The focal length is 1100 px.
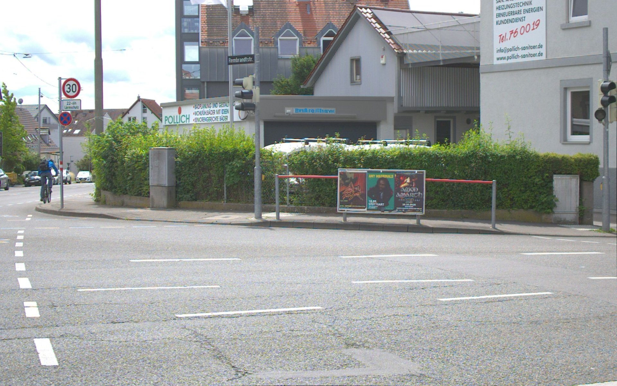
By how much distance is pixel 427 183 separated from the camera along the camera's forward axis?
22996 mm

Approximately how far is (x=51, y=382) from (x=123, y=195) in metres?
25.6

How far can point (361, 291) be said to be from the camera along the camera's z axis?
11.6 m

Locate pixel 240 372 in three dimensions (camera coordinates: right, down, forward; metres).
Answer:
(-0.45, 1.24, 7.51)

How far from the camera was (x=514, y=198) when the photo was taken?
80.0ft

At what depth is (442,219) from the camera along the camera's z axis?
2377cm

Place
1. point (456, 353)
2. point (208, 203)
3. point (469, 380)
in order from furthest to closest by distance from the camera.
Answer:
point (208, 203) > point (456, 353) > point (469, 380)

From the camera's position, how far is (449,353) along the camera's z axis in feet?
28.1

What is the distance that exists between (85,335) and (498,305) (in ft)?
14.2

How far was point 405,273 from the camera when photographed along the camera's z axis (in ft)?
44.4

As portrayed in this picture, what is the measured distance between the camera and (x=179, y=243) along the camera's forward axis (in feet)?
59.7

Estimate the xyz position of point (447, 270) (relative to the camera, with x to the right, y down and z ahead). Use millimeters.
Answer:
(1768, 1017, 13822)

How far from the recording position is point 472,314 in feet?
33.8

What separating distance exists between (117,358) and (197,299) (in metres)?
2.83

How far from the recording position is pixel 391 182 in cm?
2318

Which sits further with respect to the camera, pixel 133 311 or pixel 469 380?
pixel 133 311

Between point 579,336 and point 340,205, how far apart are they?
52.5 feet

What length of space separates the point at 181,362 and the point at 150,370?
0.37 metres

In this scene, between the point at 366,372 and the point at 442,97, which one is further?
the point at 442,97

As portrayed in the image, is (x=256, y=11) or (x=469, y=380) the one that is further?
(x=256, y=11)

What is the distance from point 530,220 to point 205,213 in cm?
757

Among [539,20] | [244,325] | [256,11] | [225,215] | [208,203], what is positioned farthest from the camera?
[256,11]

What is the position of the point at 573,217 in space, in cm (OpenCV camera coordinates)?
(593, 63, 2448)
